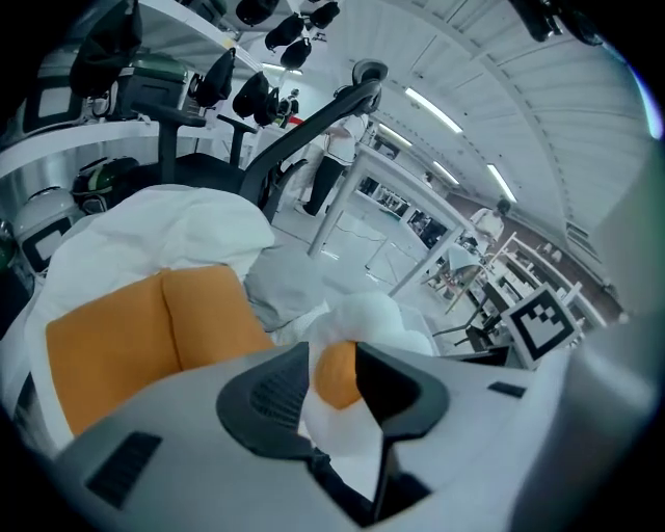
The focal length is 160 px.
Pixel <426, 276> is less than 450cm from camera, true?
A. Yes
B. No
A

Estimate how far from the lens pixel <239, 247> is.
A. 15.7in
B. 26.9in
A

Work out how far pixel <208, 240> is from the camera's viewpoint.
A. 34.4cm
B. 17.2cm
A

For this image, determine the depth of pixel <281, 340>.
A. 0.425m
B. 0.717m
A

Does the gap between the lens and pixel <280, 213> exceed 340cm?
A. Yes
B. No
B

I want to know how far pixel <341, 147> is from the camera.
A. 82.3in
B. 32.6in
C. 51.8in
C

